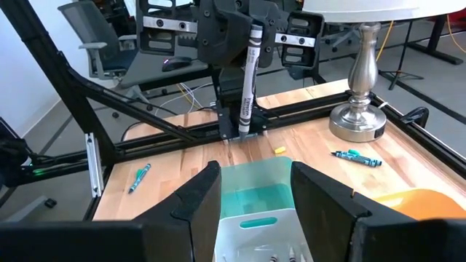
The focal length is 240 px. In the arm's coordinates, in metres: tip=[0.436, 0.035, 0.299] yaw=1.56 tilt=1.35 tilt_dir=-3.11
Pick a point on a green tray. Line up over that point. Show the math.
Green tray: at (256, 191)
Where the gripper would land: below the picture
Offset right in the picture ≈ -0.024 m
Offset up in the picture ≈ 0.258 m
Picture right, in the arm's axes = (cos(yaw), sin(yaw)) = (cos(1.56), sin(1.56)) = (0.011, 1.000)
Picture up, in the arm's axes = (-sin(yaw), cos(yaw)) = (-1.000, 0.011)
Move = offset right × picture right + offset up × picture up = -0.024 × (0.011, 1.000) + 0.258 × (-1.000, 0.011) = (-0.258, -0.021) m
New position = tip + move = (0.436, 0.035) + (-0.258, -0.021) = (0.178, 0.014) m
Length of the move = √((-0.258)² + (-0.021)²) = 0.259 m
Lined up already (within 0.02 m)? 0.259 ≥ 0.02, so no
